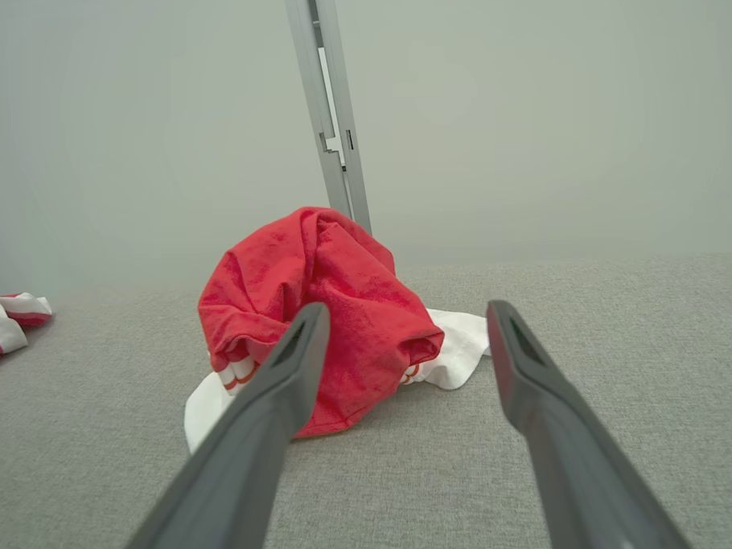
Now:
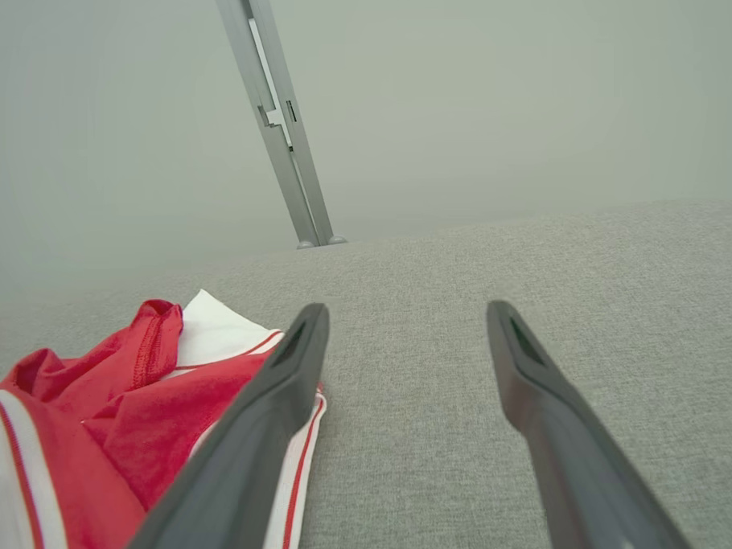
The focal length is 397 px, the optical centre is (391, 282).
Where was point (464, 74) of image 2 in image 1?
[517, 116]
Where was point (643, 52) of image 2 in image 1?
[696, 106]
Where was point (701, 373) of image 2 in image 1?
out of view
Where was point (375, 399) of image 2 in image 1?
[432, 421]
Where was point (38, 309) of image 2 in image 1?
[106, 305]
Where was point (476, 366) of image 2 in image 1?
hidden
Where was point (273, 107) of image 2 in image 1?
[333, 134]
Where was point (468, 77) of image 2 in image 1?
[520, 119]
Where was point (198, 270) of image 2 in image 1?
hidden
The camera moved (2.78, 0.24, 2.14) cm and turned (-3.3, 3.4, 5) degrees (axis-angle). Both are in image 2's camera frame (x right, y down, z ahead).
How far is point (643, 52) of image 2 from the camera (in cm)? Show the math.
Same point in image 1: (696, 106)
Lens distortion: small
With the camera's turn undone = (696, 106) rotated by (3.3, -3.4, -5) degrees = (651, 61)
Parallax in y = 61 − 52 = 9 px, too small to triangulate
Estimated depth ≈ 61.7 cm
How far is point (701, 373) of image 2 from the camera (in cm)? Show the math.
Same point in image 1: out of view, so can't triangulate
Estimated depth ≈ 21.7 cm
